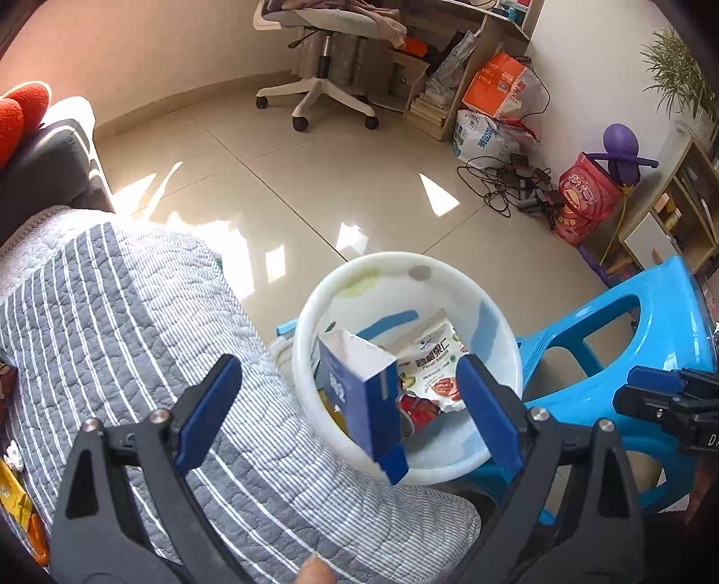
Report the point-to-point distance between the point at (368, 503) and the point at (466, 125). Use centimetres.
131.0 cm.
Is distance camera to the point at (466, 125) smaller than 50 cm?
No.
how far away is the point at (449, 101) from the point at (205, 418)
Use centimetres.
138.7 cm.
